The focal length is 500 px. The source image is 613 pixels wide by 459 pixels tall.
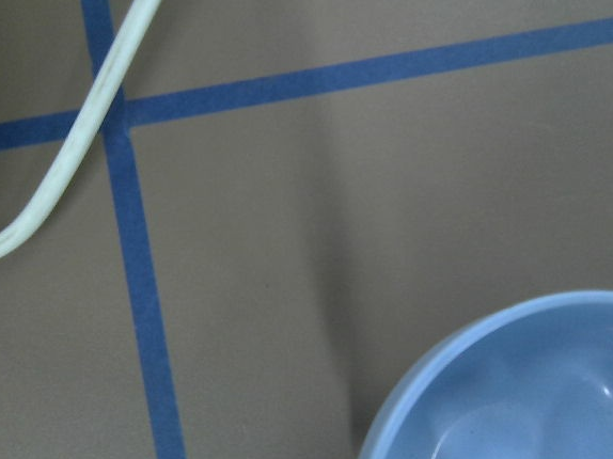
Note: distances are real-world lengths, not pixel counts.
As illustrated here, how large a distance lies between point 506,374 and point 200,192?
12.6cm

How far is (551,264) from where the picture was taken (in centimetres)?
18.3

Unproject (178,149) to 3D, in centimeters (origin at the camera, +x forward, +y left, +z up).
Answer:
(18.1, 4.6, 2.9)

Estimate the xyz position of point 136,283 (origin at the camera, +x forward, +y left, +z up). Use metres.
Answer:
(0.178, 0.061, -0.019)

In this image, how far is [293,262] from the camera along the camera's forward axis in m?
0.18

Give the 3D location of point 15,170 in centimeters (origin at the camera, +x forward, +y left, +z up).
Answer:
(17.9, 10.4, 2.1)

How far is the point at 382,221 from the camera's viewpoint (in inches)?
7.17

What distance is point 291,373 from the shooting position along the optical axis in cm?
17.8

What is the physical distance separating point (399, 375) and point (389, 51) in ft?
0.39

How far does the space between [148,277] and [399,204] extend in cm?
9.5

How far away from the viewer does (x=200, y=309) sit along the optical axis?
17.8cm

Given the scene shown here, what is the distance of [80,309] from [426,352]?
12.5cm

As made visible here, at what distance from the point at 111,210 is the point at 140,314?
0.04 m

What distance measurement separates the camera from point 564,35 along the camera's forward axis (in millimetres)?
188

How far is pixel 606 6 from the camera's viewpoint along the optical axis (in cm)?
18.9

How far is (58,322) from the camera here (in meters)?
0.18

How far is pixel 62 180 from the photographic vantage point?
0.558 feet

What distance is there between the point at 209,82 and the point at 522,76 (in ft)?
0.39
